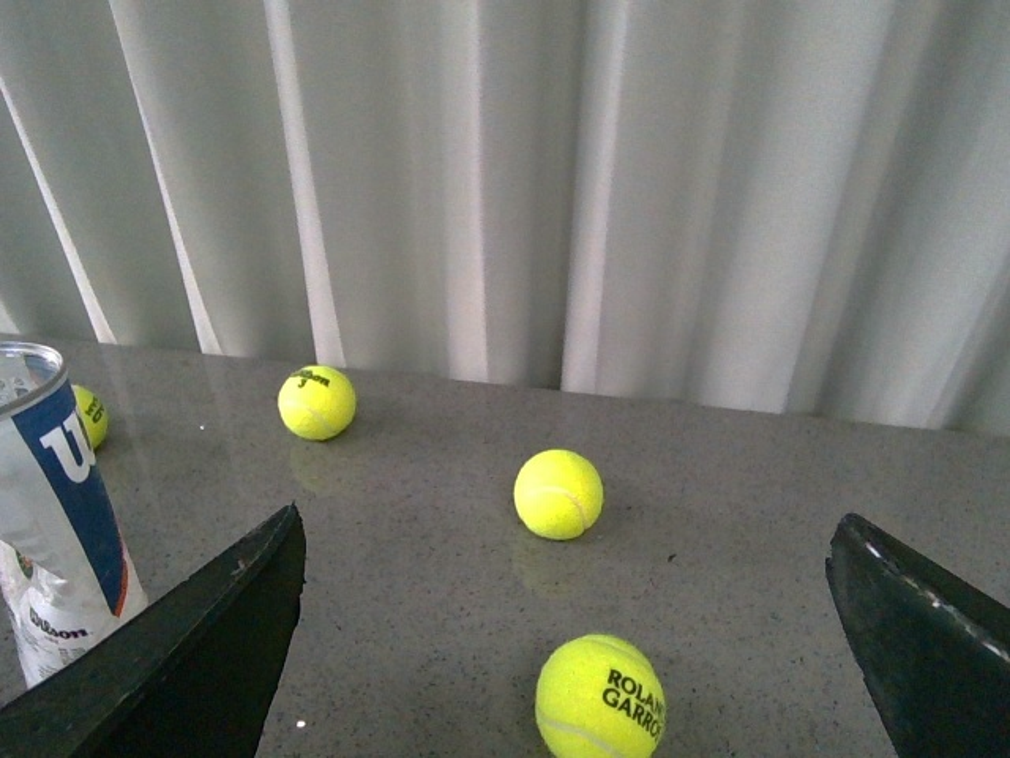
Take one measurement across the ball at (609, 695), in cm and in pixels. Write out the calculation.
True size ≈ 6.7 cm
Endpoints: (535, 695), (663, 695)
Size in the image = 663 − 535 = 128 px
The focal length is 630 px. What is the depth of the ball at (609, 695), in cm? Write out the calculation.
Distance from the camera = focal length × true size ÷ size in the image = 630 × 6.7 ÷ 128 = 33.0 cm
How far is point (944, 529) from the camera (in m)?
0.508
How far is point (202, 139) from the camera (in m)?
0.601
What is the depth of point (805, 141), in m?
0.523
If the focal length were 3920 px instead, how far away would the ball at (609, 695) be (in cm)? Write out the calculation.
Distance from the camera = focal length × true size ÷ size in the image = 3920 × 6.7 ÷ 128 = 205.2 cm
